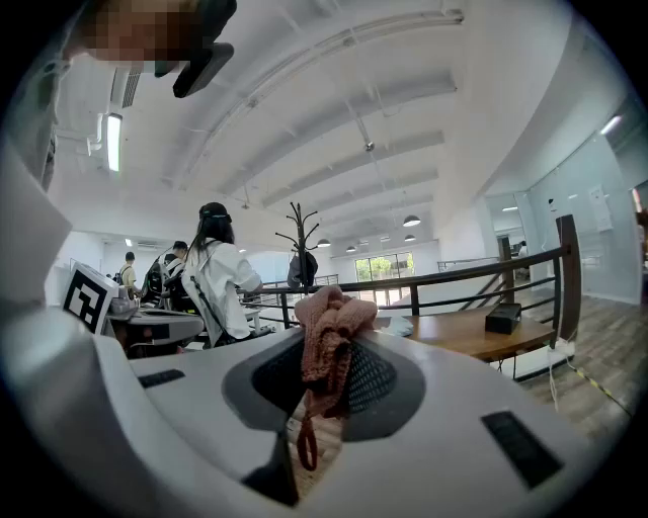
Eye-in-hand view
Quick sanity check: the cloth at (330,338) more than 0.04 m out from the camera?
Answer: yes
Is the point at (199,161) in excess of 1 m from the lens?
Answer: yes
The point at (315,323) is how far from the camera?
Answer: approx. 0.10 m
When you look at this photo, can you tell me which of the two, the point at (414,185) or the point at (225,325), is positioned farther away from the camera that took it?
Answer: the point at (414,185)
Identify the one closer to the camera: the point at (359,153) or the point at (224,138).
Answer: the point at (224,138)
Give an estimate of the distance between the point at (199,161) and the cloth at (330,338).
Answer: approx. 3.91 m
